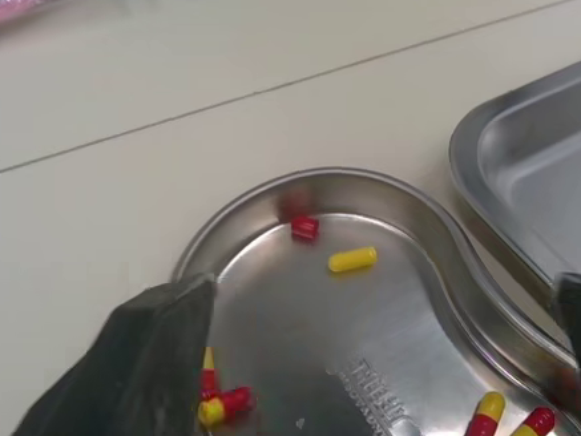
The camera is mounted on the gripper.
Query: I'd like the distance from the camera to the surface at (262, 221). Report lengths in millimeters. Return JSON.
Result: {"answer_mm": 223}
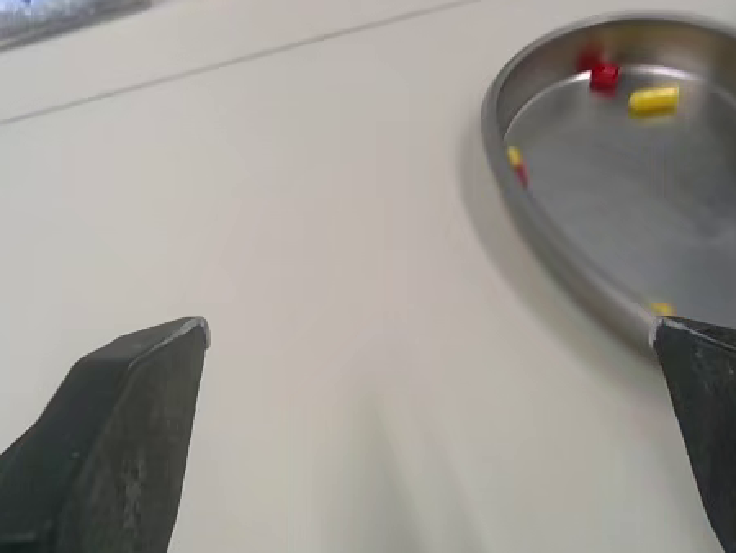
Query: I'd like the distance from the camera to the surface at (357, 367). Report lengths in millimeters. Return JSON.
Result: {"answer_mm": 202}
